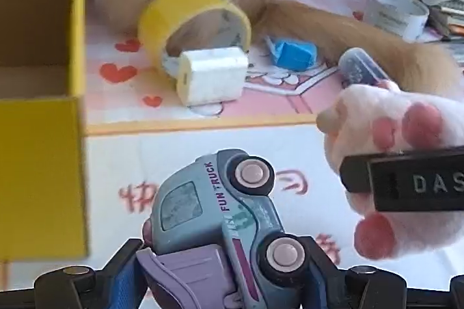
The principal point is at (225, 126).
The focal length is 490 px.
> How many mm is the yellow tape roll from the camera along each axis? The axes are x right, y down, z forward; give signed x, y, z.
(-33, -103, 387)
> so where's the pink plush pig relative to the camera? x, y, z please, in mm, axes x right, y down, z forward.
(94, -5, 201)
